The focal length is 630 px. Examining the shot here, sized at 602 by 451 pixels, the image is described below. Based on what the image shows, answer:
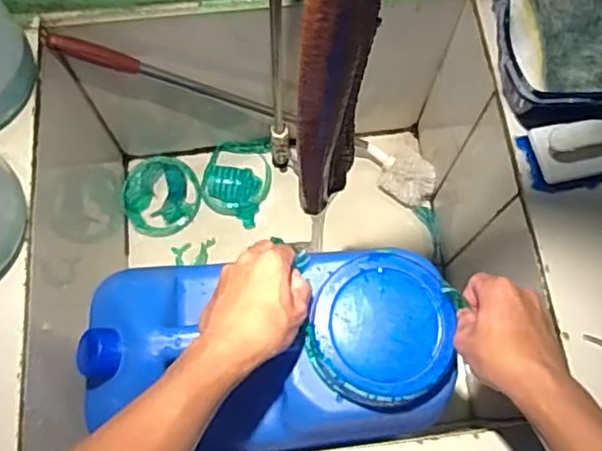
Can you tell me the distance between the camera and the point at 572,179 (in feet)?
2.020

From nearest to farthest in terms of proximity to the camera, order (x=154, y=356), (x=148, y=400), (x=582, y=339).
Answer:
(x=148, y=400), (x=154, y=356), (x=582, y=339)

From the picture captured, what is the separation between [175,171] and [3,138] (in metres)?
0.393

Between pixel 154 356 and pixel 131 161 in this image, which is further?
pixel 131 161

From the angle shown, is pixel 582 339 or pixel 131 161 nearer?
pixel 582 339

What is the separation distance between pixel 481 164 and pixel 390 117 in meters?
0.170

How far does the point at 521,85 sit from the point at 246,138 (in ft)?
1.780

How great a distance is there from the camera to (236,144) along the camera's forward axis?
1026mm

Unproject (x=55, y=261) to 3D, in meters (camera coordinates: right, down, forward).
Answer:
(-0.372, 0.054, 0.961)

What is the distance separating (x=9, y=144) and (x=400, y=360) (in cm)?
43.9

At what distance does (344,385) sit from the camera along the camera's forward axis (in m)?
0.518

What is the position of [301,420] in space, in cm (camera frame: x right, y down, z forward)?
(0.0, 16.7, 55.1)

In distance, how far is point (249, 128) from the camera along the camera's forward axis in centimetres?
103.6

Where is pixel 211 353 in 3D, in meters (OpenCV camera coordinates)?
(-0.062, 0.088, 0.440)

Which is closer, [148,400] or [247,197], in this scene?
[148,400]

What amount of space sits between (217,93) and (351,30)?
0.488 meters

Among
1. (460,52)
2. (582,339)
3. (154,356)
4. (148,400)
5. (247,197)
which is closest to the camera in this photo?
(148,400)

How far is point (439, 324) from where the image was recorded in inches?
20.62

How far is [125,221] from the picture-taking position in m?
1.002

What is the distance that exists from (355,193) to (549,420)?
64.0cm

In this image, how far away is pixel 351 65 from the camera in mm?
404

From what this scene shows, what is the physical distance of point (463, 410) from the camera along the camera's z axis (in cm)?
91.0

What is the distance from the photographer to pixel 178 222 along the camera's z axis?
99.6 cm
